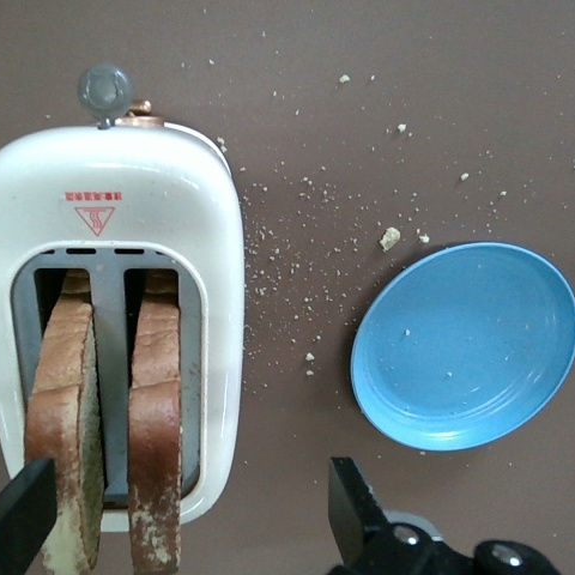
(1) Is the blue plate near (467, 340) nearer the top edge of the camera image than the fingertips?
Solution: yes
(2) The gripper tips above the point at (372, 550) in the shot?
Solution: yes
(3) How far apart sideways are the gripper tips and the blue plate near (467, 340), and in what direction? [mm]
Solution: right by 228 mm
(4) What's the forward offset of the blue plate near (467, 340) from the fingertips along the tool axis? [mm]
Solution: 249 mm
